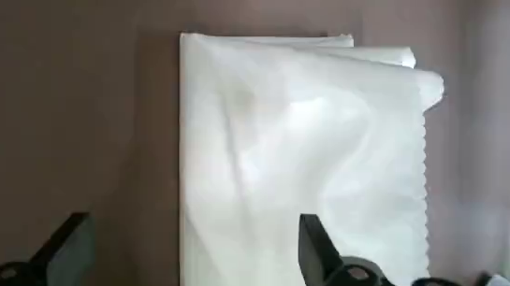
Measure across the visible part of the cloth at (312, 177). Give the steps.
Physical span ≈ 15.7 cm
Edge pixels: (180, 177), (425, 177)
Span in the image = 425 - 180 = 245 px
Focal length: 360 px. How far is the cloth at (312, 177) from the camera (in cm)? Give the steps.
Depth = focal length · physical span / span in the image = 360 · 15.7 / 245 = 23.1 cm
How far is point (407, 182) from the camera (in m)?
0.229
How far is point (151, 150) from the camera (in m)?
0.230
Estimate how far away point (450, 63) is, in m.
0.472
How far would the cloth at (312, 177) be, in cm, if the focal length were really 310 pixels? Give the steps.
Depth = focal length · physical span / span in the image = 310 · 15.7 / 245 = 19.9 cm
